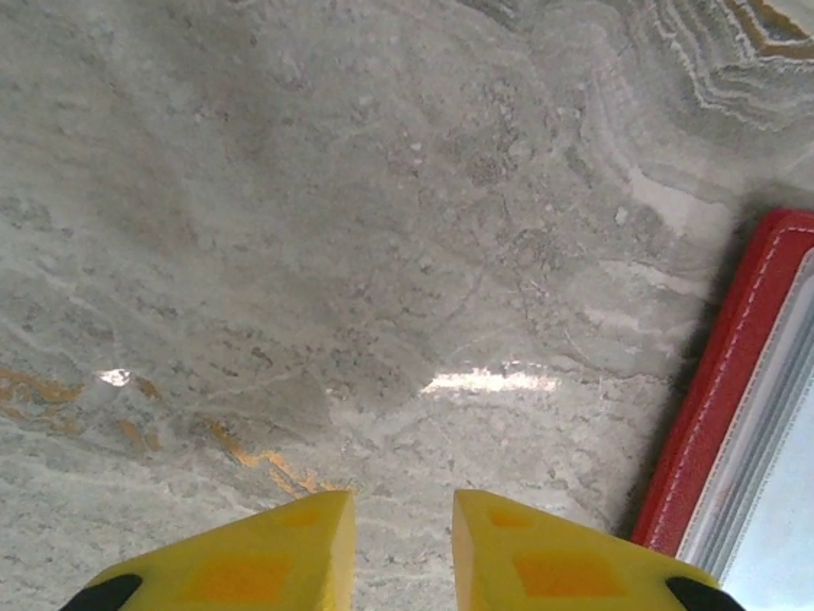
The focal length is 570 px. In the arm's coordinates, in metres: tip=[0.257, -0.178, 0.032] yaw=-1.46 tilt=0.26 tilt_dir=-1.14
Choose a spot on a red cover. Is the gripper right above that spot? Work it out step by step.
Red cover: at (785, 235)
Going straight down, the gripper lands at: (378, 451)
Error right in the image ≈ 0.077 m
Error up in the image ≈ 0.040 m
Image right, in the arm's axes = (cos(yaw), sin(yaw)) = (cos(-1.46), sin(-1.46)) = (0.111, -0.994)
Image up, in the arm's axes = (-sin(yaw), cos(yaw)) = (0.994, 0.111)
Move = error right · image right + error up · image up = 0.077 · (0.111, -0.994) + 0.040 · (0.994, 0.111) = (0.048, -0.072) m
New position = tip + move = (0.257, -0.178) + (0.048, -0.072) = (0.305, -0.250) m
Length of the move = √(0.048² + (-0.072)²) = 0.087 m
Lined up (within 0.02 m)? 0.087 ≥ 0.02, so no
